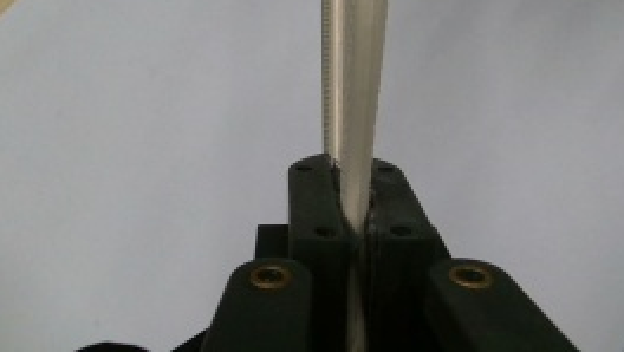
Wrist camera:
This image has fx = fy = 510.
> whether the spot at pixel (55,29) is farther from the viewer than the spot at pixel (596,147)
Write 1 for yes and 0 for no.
1
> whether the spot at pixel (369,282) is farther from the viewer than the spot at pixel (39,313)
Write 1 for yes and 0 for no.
0
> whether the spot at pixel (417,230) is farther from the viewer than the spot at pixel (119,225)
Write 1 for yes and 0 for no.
0
